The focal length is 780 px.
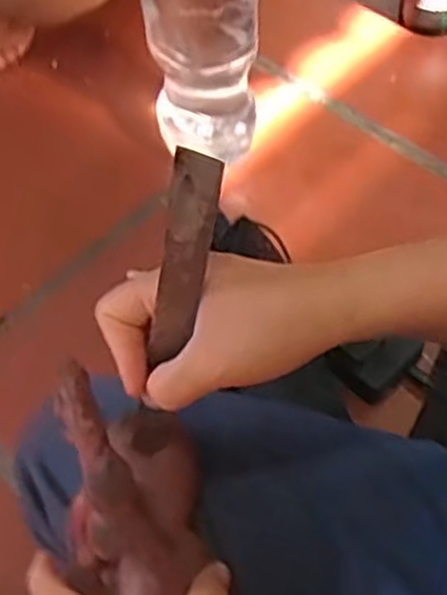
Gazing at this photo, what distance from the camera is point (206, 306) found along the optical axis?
352mm

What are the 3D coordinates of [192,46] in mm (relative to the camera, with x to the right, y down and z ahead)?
(-26, -222, 693)

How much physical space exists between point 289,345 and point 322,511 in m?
0.145

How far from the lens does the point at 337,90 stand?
0.906m

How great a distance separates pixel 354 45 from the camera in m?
0.927

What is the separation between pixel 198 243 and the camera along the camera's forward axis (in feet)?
1.114

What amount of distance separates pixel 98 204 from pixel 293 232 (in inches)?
8.58

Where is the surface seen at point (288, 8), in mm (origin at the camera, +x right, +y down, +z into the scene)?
(82, -362, 968)

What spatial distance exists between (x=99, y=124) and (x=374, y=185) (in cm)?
31.2

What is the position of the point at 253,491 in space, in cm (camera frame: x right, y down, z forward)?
(1.8, 11.2, 45.0)

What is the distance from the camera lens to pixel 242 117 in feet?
2.670

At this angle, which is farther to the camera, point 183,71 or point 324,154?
point 324,154

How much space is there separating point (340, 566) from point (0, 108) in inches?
25.88

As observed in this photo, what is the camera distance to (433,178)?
0.801m

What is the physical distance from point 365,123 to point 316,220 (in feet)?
0.504

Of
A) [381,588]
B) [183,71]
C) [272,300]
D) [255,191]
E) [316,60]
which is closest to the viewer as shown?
[272,300]

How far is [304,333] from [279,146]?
1.687 feet

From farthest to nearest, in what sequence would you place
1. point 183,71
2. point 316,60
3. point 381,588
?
point 316,60 > point 183,71 > point 381,588

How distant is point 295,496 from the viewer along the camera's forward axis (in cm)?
44.8

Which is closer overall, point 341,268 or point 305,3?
point 341,268

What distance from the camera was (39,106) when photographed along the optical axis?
2.915 feet

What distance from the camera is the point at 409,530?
429 millimetres

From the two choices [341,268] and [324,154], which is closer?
[341,268]
